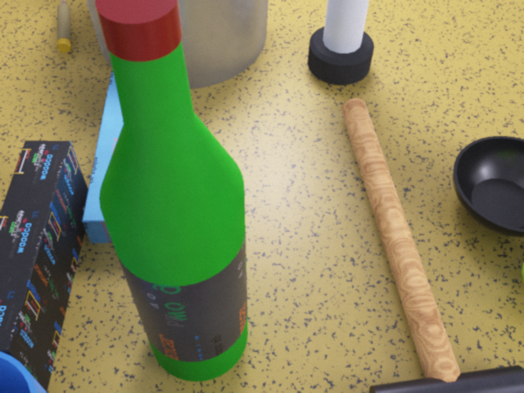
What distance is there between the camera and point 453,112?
602 mm

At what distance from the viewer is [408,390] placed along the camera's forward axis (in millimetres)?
401

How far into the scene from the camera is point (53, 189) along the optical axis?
433mm

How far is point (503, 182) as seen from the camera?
0.54 meters

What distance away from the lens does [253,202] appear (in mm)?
529

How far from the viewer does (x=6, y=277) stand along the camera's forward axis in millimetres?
388

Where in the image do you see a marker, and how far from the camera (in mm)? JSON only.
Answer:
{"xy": [64, 28], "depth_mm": 656}

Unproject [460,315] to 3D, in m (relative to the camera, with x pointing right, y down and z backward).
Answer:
(0.160, 0.096, -0.464)

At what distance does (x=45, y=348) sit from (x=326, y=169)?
0.954 feet

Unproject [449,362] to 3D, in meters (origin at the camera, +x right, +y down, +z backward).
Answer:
(0.135, 0.119, -0.415)

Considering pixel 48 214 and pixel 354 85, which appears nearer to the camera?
pixel 48 214

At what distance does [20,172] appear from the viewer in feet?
1.45

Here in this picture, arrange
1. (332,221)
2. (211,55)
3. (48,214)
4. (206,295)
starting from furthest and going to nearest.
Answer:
(211,55), (332,221), (48,214), (206,295)

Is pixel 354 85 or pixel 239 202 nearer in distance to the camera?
pixel 239 202

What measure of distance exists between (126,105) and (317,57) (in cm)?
40.0

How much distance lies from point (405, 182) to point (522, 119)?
15.7 cm

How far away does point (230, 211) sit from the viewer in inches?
11.39

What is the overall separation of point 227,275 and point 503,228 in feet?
0.87
